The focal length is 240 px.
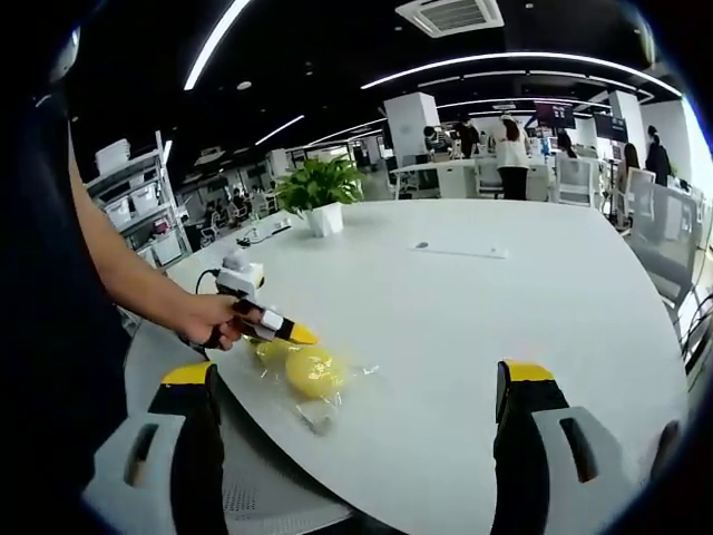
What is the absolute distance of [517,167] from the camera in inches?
76.06

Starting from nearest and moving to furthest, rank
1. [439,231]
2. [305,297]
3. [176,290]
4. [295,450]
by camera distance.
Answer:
[295,450] → [176,290] → [305,297] → [439,231]

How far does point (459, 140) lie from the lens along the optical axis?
11.085 ft

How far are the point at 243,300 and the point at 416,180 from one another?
4225mm

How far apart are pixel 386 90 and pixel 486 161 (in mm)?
3285

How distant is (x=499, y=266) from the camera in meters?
0.467

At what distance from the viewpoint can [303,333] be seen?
345mm

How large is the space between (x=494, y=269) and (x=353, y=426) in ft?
1.399

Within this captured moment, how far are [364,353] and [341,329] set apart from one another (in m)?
0.082

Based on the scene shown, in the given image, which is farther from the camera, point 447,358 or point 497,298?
point 497,298

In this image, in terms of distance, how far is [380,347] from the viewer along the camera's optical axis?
0.355 m

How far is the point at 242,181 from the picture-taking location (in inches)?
209.06

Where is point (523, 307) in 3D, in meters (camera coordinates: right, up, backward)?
(0.291, -0.078, -0.336)

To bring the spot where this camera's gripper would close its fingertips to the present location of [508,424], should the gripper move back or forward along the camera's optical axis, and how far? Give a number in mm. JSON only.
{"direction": "back", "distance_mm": 71}

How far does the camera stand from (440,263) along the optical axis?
1.801 ft

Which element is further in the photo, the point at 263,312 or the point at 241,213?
the point at 241,213

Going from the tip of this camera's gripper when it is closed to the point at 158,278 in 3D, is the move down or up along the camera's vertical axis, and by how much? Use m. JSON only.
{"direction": "up", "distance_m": 0.034}

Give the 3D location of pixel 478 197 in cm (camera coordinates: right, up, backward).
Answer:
(172.9, 93.6, -298.4)

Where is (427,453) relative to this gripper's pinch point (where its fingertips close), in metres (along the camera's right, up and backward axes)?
(0.063, -0.150, -0.055)

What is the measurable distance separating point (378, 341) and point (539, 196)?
9.664ft

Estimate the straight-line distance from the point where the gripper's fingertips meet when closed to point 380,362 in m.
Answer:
0.219

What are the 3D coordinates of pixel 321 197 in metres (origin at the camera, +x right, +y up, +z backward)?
(-0.143, 0.251, -0.876)

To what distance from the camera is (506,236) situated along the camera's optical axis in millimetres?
588

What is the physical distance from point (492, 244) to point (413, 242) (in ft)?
0.785

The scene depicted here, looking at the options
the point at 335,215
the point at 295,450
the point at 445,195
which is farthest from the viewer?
the point at 445,195

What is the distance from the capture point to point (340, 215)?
0.970 m

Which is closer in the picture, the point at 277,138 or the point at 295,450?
the point at 295,450
